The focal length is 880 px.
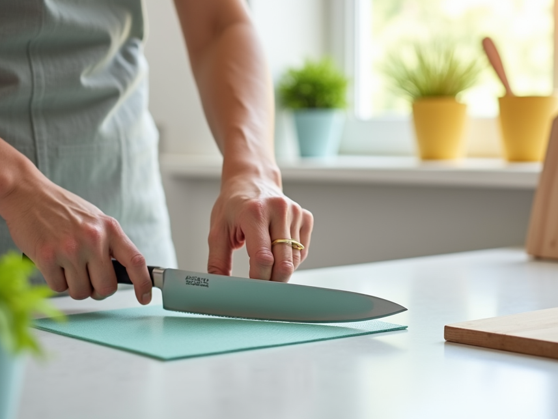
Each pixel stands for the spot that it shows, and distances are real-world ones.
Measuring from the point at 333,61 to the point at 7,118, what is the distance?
1274mm

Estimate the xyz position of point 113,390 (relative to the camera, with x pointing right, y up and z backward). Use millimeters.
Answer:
(-113, -124, -600)

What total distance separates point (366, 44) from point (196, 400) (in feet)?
6.02

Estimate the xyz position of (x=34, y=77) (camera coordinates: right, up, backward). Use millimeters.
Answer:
(-323, 175, -1158)

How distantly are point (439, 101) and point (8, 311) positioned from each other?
1599mm

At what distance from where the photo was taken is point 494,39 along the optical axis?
2.03m

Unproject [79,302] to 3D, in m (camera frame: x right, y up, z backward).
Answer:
(-0.23, -0.11, -1.00)

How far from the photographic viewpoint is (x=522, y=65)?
1.96m

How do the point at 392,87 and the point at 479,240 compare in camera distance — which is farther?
the point at 392,87

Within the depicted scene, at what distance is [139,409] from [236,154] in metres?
0.57

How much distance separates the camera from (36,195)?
2.87 feet

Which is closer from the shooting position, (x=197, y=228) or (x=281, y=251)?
(x=281, y=251)

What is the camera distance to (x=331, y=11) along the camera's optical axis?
231 centimetres

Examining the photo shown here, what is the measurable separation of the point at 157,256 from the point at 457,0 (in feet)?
3.70

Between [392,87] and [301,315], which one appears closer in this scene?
[301,315]

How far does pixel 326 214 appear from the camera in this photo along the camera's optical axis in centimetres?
204

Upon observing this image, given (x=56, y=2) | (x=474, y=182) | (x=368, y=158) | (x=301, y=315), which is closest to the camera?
(x=301, y=315)

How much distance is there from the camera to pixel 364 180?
6.14 ft

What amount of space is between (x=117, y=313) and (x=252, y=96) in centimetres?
42

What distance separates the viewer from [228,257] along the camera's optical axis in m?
0.97

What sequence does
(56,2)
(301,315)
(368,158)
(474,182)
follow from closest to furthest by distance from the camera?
(301,315) < (56,2) < (474,182) < (368,158)

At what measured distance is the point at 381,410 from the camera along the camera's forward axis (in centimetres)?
56

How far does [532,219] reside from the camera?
1.43 m
